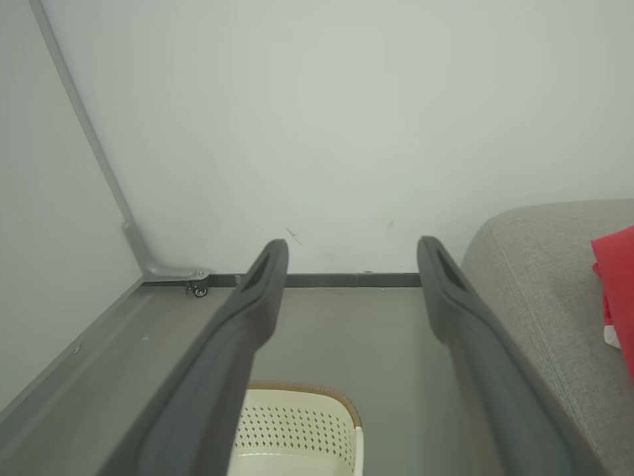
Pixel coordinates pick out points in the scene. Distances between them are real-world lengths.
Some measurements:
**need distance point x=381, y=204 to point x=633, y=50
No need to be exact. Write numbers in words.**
fifty-four centimetres

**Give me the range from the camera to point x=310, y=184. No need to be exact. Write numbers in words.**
eighty centimetres

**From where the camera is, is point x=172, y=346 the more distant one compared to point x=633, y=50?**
yep

